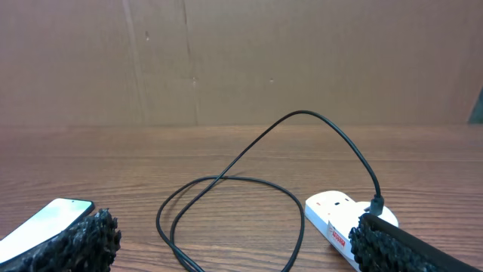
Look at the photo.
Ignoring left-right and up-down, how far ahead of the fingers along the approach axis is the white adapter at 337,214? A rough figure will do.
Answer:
around 0.14m
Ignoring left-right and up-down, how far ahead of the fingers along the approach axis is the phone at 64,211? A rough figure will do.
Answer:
around 0.21m
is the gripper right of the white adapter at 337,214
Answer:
no
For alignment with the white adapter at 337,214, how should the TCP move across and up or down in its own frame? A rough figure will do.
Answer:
right: 0.11m, down: 0.12m
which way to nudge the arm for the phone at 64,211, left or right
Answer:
left
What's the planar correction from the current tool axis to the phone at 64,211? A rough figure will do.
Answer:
left: 0.26m, down: 0.18m
